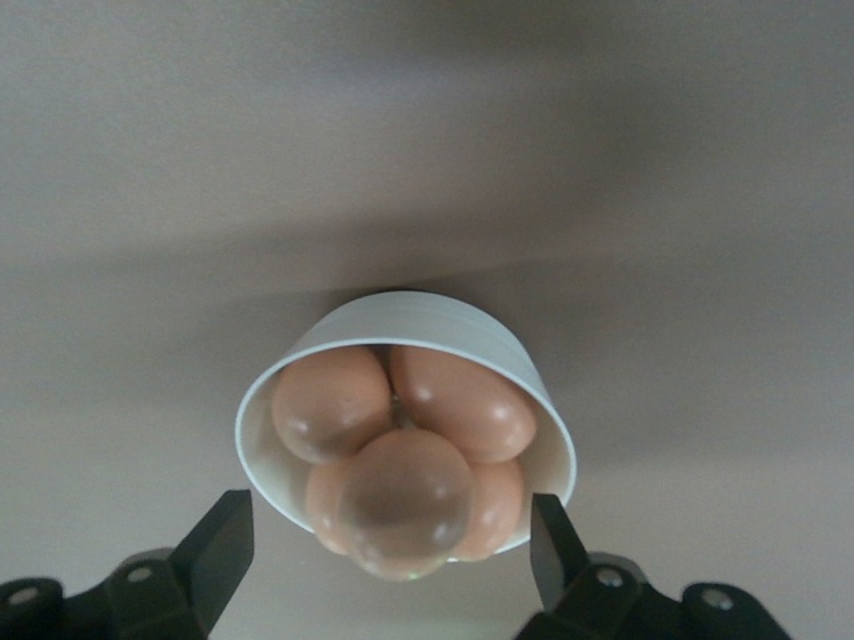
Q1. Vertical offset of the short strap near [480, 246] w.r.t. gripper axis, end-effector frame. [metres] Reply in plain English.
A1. This photo doesn't show any short strap.

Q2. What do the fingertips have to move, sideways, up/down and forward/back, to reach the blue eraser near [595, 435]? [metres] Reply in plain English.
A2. I can't spot any blue eraser.

Q3. How far is the fingertip position from the top egg near [404, 496]? [metres] Reply in plain English.
A3. 0.014 m from the fingertips.

